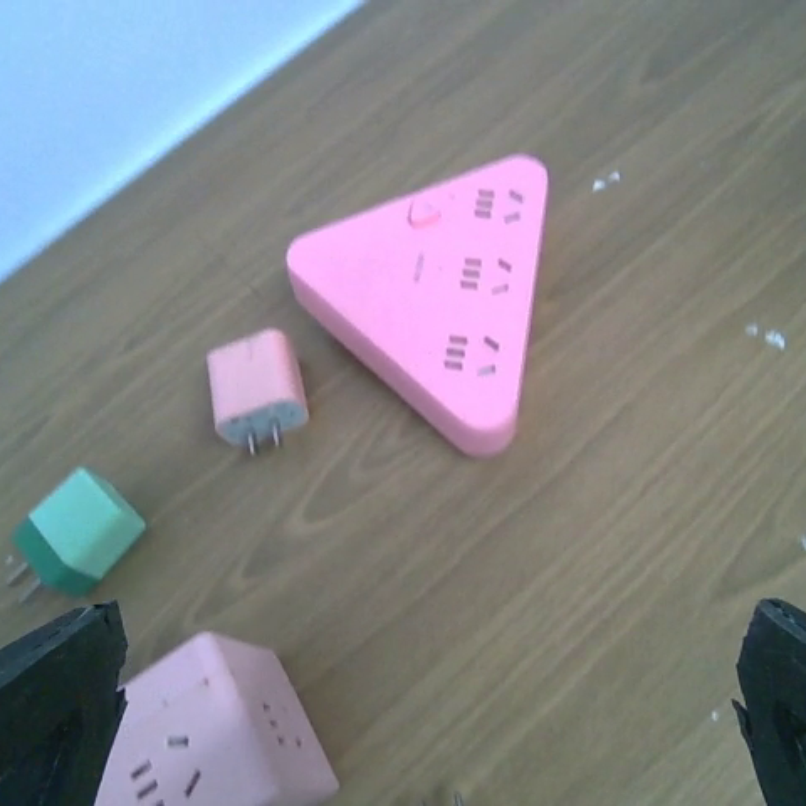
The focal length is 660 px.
Does aligning the hand with the plug at 254,376 involve moving right?
A: No B: Yes

A

Euclidean distance, fingertips → the socket at 418,281?
A: 10 centimetres B: 22 centimetres C: 2 centimetres D: 5 centimetres

B

Distance of the plug at 254,376 from the lens?
A: 31 centimetres B: 15 centimetres

A

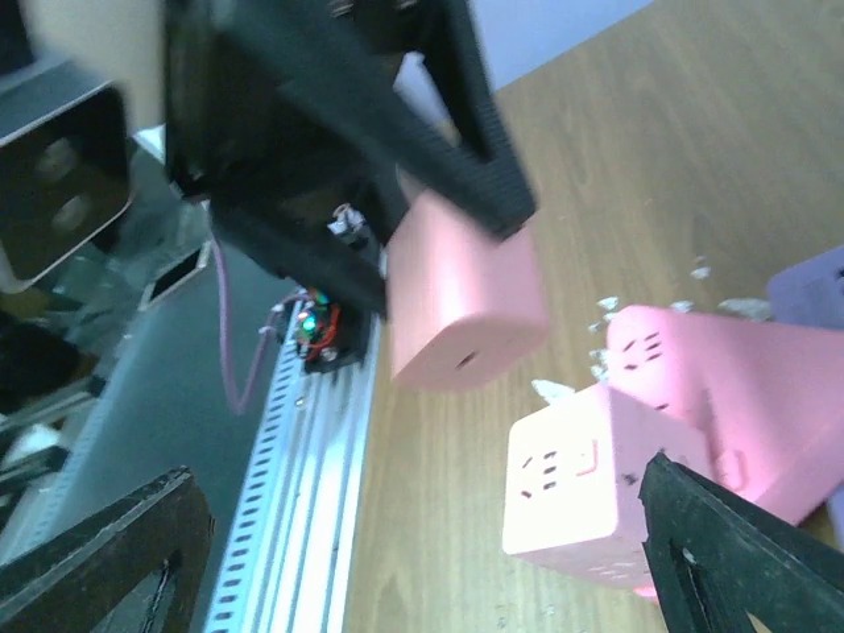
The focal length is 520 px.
Does aligning the hand with the pink power block at 578,455 involve moving right?
A: No B: Yes

B

Euclidean distance, fingertips → the purple power strip?
A: 14 centimetres B: 24 centimetres

B

Distance of the pink power block at 578,455 from the lens?
A: 9 centimetres B: 19 centimetres

B

